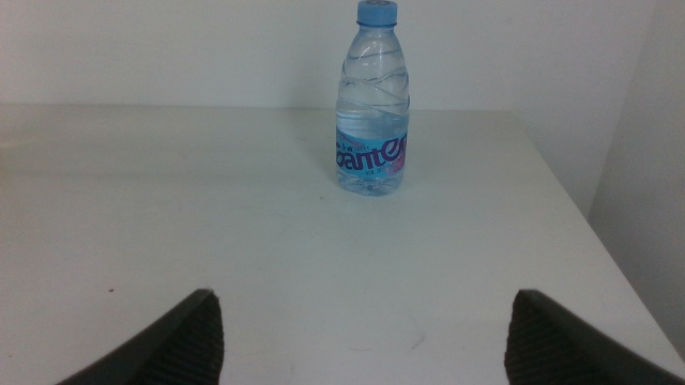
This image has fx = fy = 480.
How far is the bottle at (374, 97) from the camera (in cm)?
42.5
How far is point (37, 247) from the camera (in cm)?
38.8
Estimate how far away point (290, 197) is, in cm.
45.8
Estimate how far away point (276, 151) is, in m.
0.542
